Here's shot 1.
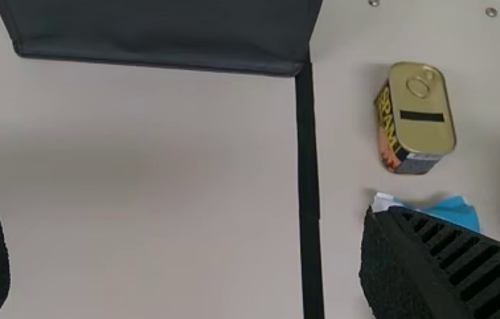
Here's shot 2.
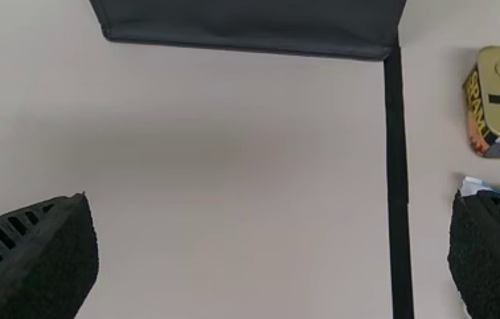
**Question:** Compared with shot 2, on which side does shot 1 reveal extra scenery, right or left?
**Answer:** Right.

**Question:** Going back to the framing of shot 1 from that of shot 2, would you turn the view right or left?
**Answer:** Right.

